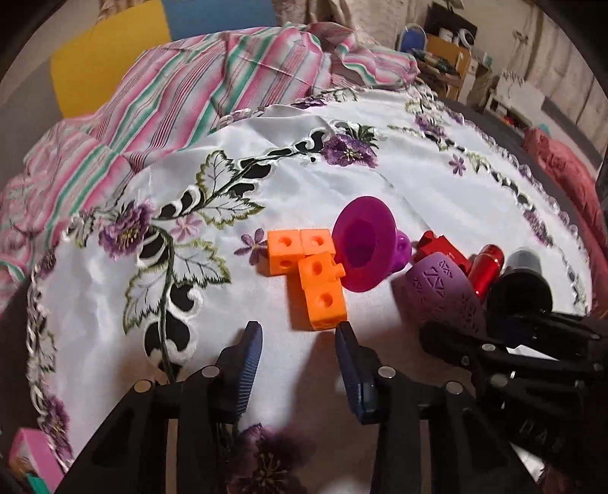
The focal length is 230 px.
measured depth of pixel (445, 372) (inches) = 4.6
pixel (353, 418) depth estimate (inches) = 4.2
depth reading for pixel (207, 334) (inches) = 5.0
